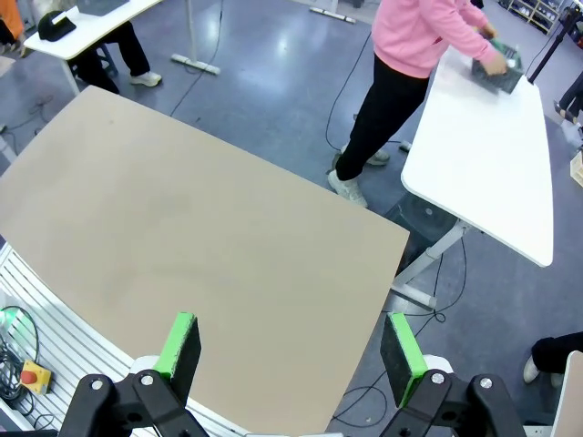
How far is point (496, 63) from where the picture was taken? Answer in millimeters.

Somewhere near 922 millimeters.

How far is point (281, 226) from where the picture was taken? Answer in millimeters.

Somewhere near 792 millimeters.

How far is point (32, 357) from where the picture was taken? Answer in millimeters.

Somewhere near 674 millimeters.

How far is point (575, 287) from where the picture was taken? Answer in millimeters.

Somewhere near 1771 millimeters.

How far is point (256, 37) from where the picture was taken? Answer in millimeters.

Somewhere near 2598 millimeters.

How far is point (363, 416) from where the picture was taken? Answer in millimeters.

Somewhere near 1380 millimeters.

